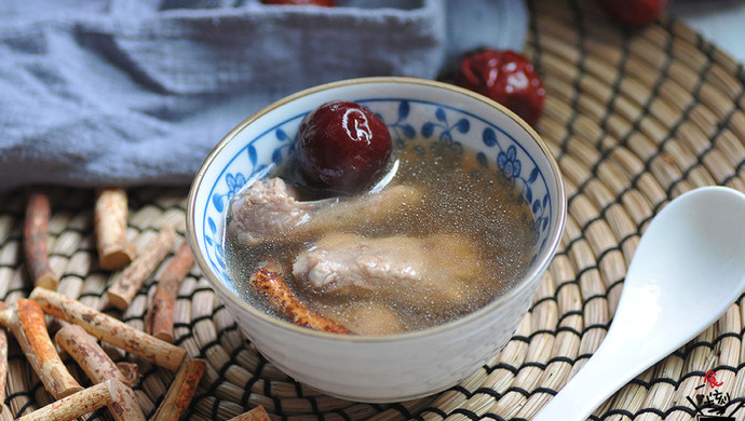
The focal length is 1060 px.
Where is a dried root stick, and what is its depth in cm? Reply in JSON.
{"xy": [109, 329], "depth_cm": 34.0}
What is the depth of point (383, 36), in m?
0.414
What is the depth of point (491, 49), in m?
0.433
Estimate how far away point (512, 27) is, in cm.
43.5
